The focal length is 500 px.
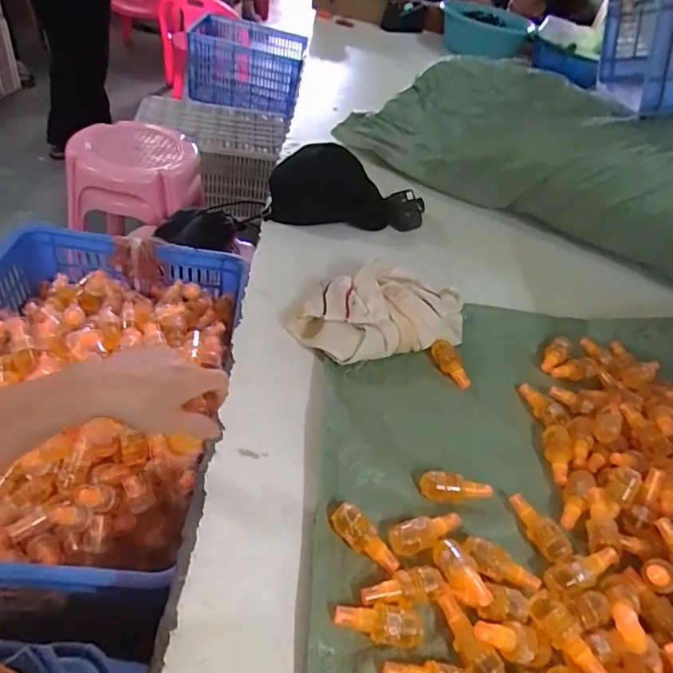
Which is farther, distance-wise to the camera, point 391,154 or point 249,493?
point 391,154

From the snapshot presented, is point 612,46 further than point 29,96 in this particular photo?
No

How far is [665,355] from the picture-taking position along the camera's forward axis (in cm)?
78.4

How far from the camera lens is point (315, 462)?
54.2 cm

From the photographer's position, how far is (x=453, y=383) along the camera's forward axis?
69.6cm

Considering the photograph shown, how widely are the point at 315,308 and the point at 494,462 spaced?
0.306 m

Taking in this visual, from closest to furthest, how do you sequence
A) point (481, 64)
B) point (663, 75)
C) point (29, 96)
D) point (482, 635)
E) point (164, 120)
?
1. point (482, 635)
2. point (663, 75)
3. point (481, 64)
4. point (164, 120)
5. point (29, 96)

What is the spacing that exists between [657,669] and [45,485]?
2.219ft

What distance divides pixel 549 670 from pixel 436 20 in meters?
2.266

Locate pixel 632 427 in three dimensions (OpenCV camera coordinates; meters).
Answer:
(0.386, 0.119, 0.652)

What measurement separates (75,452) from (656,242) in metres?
1.012

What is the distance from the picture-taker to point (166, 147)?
4.281ft

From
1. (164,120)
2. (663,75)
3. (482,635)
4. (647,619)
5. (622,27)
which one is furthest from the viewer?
(164,120)

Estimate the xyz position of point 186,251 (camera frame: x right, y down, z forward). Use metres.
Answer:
(-0.283, -0.160, 0.942)

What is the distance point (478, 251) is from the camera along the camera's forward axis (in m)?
0.904

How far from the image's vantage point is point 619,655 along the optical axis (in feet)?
1.492

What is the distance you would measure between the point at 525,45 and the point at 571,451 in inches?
73.63

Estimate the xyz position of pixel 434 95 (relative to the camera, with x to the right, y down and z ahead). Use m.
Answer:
(0.201, -0.492, 1.022)

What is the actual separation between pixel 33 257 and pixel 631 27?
1.447 meters

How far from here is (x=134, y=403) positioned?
1.245ft

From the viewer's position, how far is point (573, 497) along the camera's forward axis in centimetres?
57.9

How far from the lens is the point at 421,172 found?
1.021 metres

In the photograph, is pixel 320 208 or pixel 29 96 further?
pixel 29 96
